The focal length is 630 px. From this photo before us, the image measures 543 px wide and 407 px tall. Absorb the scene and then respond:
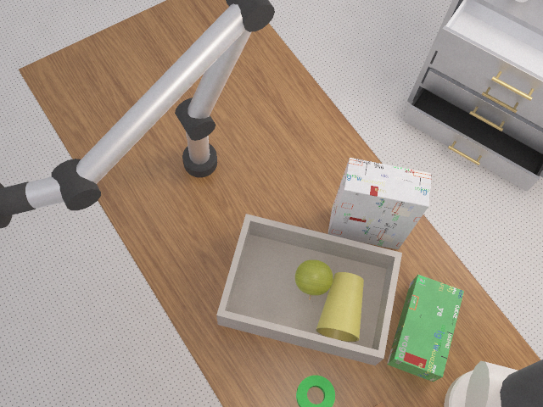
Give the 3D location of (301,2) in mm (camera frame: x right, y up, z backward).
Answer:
(115, 765, -2395)

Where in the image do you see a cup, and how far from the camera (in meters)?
[343,309], 1.115 meters

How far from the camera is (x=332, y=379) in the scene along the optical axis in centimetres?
114.1

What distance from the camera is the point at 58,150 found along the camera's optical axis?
209.5 cm

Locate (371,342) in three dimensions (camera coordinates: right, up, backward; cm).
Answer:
(18.5, -26.0, -116.8)

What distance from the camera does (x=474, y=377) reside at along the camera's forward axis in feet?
3.412

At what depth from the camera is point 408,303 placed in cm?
115.5

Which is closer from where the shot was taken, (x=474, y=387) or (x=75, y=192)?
(x=75, y=192)

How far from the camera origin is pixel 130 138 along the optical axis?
3.042ft

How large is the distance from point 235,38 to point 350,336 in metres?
0.572

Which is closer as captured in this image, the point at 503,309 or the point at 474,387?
the point at 474,387

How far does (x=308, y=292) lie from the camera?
1141mm

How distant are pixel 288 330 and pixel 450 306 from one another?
0.302 meters

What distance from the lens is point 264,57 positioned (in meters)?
1.418

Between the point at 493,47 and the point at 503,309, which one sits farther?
the point at 503,309

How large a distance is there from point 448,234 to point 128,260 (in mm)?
1026

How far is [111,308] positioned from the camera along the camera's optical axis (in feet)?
6.207

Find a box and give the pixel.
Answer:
[426,328]

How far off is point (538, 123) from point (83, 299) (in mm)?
1491
